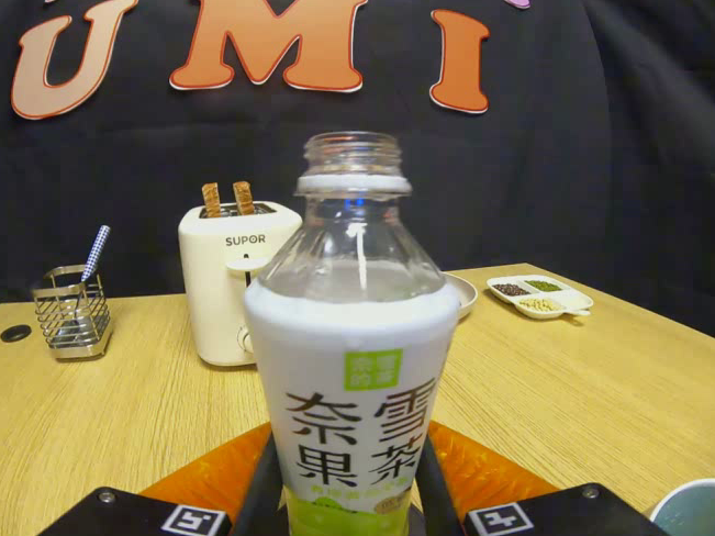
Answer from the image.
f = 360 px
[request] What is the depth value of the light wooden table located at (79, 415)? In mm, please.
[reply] It's 210 millimeters away.
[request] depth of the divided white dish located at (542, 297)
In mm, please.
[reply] Around 494 millimeters.
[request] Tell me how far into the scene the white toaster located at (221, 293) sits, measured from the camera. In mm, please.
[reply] 295 millimeters or so.
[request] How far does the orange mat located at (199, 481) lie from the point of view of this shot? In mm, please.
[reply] It's roughly 87 millimeters from the lens.
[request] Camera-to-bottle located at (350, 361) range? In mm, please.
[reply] I'd estimate 78 millimeters.
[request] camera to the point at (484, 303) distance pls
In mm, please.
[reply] I'd say 488 millimeters.
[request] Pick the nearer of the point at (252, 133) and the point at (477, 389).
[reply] The point at (477, 389), it seems.
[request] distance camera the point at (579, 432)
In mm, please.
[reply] About 229 millimeters.
